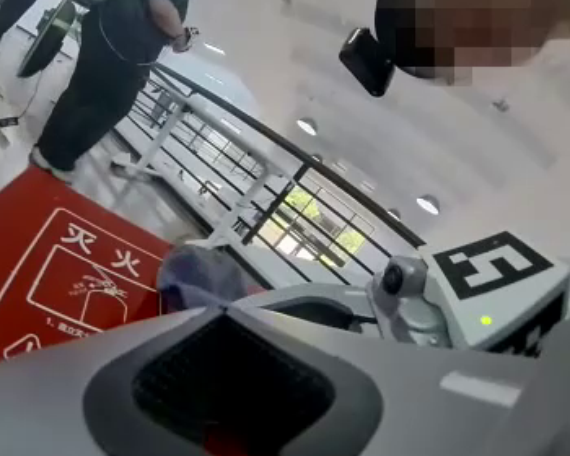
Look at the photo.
Q: Which is farther out, point (108,277) or the box @ (10,298)?
(a) the box @ (10,298)
(b) point (108,277)
A: (b) point (108,277)
Q: Quick sanity check: point (347,298) more than 9.4 centimetres out from the camera?
(a) Yes
(b) No
A: (a) Yes
Q: depth of point (122,212) relative to point (139,274), how much more
(a) 41.2 centimetres
(b) 65.4 centimetres
(c) 164.8 centimetres
(d) 103.8 centimetres
A: (d) 103.8 centimetres
Q: Range to point (166,253)?
(a) 11.2 centimetres
(b) 6.0 centimetres
(c) 20.8 centimetres
A: (c) 20.8 centimetres
Q: Can you tell how far point (378,310) is from the camera?
(a) 23.0 centimetres
(b) 15.6 centimetres
A: (b) 15.6 centimetres
